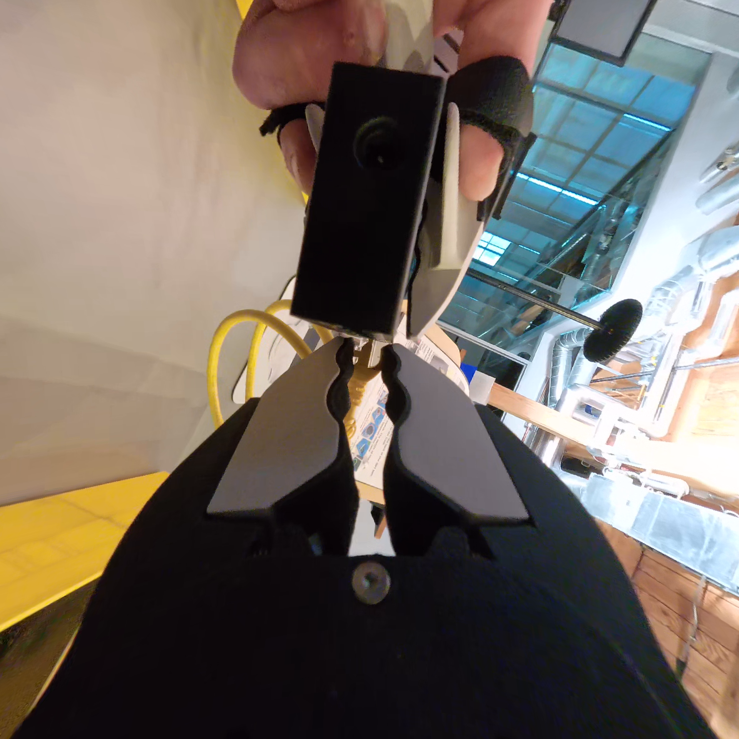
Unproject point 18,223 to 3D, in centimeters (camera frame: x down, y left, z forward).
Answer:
(-7.7, 18.6, 16.4)

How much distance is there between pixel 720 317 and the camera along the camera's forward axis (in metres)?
2.53

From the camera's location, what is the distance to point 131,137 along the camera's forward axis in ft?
0.64

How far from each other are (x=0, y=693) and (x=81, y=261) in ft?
1.07

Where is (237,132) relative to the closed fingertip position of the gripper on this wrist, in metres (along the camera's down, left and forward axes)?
(-0.196, 0.115, 0.127)

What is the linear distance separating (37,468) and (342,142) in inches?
12.57

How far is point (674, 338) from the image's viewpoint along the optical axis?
2718 millimetres

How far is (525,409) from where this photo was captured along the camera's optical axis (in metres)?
2.87

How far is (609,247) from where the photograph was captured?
440.9cm

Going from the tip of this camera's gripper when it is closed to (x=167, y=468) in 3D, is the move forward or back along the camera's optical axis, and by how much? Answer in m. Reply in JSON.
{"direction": "forward", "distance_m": 0.252}

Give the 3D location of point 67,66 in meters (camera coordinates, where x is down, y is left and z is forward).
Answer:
(-0.153, 0.152, 0.156)

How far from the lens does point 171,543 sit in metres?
0.06

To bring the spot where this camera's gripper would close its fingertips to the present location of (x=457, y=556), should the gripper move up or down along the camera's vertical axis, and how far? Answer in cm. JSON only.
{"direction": "down", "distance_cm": 4.4}

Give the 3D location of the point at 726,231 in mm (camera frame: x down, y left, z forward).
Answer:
(-1165, -3010, 2617)

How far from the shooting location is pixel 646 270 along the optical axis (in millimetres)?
3064

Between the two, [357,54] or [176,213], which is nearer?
[357,54]

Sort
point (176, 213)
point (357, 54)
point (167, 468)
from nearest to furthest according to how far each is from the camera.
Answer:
point (357, 54)
point (176, 213)
point (167, 468)

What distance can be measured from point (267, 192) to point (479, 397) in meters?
1.71

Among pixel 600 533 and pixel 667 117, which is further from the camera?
pixel 667 117

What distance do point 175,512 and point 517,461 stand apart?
7.6 centimetres

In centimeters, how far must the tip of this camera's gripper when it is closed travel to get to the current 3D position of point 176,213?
22.0

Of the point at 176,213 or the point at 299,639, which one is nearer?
the point at 299,639

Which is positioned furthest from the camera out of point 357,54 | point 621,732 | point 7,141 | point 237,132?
point 237,132

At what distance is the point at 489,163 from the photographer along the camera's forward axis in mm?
108

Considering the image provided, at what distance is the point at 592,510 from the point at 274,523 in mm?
2993

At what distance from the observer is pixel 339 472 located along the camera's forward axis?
71 mm

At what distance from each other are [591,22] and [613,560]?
1.96 metres
